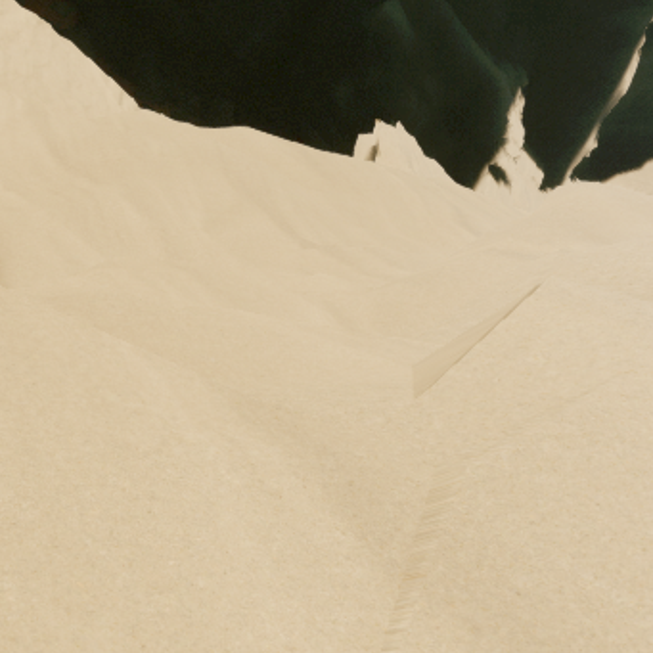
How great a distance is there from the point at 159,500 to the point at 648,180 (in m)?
62.5

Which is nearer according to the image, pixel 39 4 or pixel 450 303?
pixel 450 303

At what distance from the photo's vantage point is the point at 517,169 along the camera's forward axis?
4446 centimetres

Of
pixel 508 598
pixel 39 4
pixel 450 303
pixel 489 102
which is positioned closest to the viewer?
pixel 508 598

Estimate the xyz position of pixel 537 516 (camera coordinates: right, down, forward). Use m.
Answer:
(0.70, 0.63, 2.23)

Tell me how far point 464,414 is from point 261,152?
8.98m

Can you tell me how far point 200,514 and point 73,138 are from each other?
876 centimetres

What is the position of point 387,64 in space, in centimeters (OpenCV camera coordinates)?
(294, -1305, 2958)

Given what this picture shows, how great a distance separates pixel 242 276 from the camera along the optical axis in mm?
5572

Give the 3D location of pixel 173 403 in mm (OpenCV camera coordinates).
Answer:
(-649, 310, 2550)

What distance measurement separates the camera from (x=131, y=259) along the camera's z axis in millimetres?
5242

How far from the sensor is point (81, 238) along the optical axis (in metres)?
6.77

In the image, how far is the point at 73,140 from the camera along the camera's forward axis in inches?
360

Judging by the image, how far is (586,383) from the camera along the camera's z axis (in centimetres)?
270

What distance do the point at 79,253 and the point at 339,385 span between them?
4.54m

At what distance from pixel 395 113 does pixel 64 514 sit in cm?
3068

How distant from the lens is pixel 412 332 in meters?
5.54

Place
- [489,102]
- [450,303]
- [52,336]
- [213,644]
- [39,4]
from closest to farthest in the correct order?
[213,644] → [52,336] → [450,303] → [39,4] → [489,102]

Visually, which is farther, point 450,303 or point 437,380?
point 450,303

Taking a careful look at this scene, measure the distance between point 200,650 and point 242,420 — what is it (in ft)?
3.32

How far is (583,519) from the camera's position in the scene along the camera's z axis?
7.28 feet

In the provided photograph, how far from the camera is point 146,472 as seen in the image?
85.5 inches

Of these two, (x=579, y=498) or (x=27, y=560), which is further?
(x=579, y=498)
